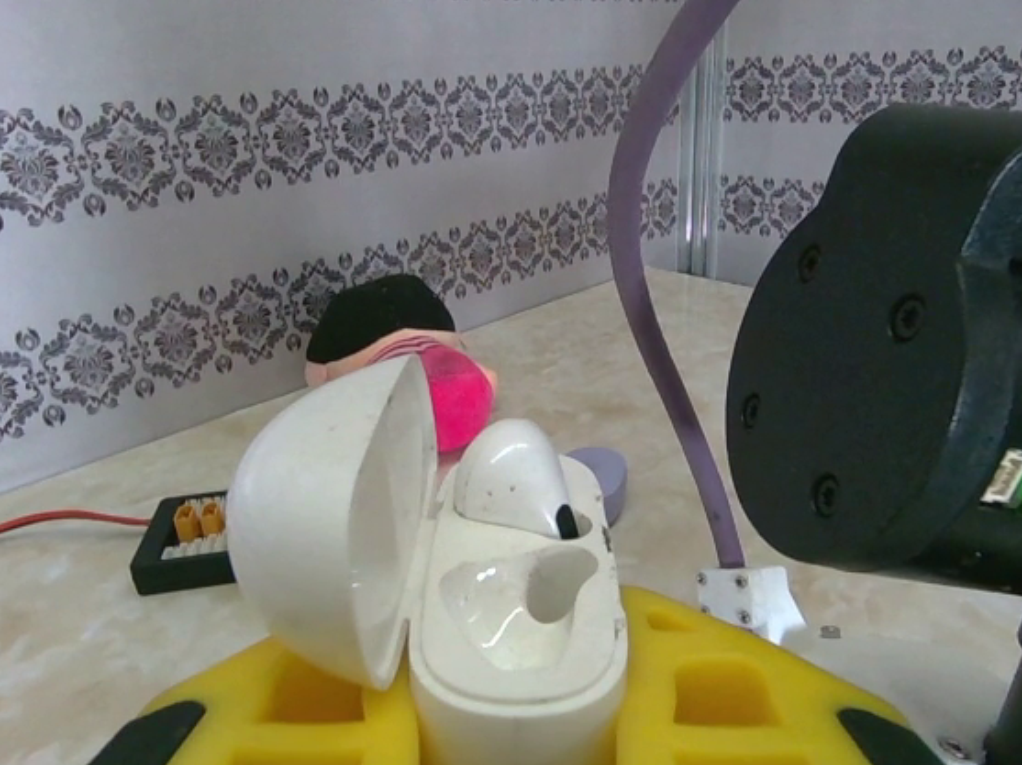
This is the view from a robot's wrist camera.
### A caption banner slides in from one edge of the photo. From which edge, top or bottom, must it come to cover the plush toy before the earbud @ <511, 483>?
top

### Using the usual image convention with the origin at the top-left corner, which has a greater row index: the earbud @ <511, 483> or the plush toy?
the earbud

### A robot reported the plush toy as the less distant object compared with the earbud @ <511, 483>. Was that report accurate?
no

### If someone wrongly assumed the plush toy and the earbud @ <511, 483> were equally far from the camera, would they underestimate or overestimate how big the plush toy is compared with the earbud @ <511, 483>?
underestimate

